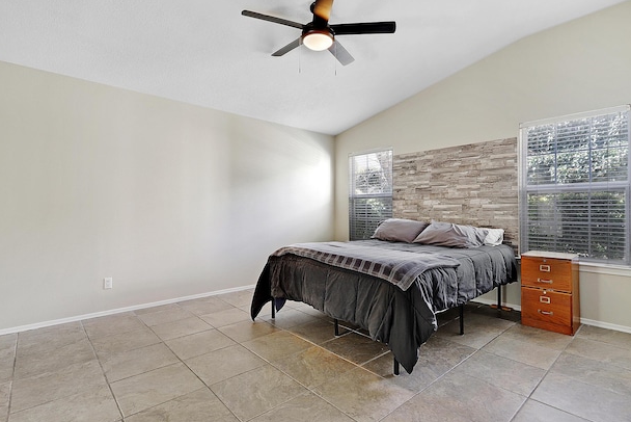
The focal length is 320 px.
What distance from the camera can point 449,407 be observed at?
1.80 metres

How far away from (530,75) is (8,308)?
5792 mm

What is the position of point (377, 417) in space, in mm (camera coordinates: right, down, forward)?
(343, 1141, 1730)

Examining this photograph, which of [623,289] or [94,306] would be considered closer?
[623,289]

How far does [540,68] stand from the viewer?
3.41m

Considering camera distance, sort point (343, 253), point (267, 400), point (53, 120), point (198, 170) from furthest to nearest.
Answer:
point (198, 170) > point (53, 120) > point (343, 253) > point (267, 400)

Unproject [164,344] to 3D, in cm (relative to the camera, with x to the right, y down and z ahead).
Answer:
(-130, 115, 274)

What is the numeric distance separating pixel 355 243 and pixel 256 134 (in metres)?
2.25

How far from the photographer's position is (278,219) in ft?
16.3

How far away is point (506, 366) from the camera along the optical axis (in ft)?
7.47

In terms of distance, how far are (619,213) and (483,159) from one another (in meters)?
1.39

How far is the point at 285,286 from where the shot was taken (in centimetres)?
318

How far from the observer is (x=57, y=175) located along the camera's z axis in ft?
10.6

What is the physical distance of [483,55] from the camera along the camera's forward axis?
380 cm

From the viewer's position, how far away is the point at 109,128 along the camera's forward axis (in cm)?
353

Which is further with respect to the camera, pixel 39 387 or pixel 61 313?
pixel 61 313

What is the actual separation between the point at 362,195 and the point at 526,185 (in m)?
2.47

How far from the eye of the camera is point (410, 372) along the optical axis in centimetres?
206

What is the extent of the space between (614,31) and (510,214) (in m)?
1.94

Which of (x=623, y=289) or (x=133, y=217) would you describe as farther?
(x=133, y=217)

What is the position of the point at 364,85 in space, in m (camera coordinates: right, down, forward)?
(0.65, -1.64, 4.17)

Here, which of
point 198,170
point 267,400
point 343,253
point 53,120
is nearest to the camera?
point 267,400

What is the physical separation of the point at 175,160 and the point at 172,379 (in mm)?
2654
